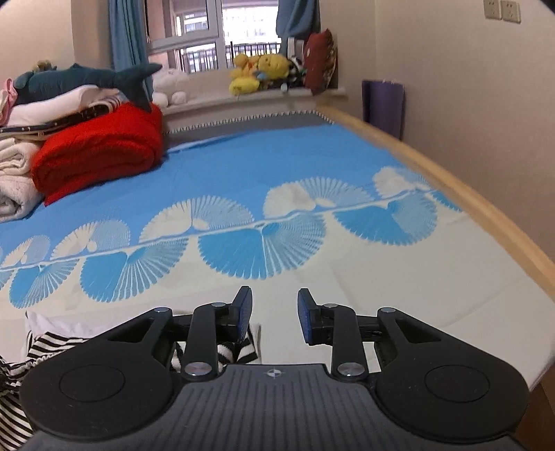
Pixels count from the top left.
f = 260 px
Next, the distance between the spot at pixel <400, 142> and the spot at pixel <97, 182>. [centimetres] 113.4 centimetres.
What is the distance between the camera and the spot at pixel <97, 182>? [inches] 32.8 inches.
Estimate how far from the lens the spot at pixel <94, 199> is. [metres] 0.735 metres.
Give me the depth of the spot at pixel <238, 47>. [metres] 1.725 metres.
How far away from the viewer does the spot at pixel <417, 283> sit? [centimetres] 38.1 centimetres.
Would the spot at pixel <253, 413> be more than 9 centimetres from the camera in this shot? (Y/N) N.
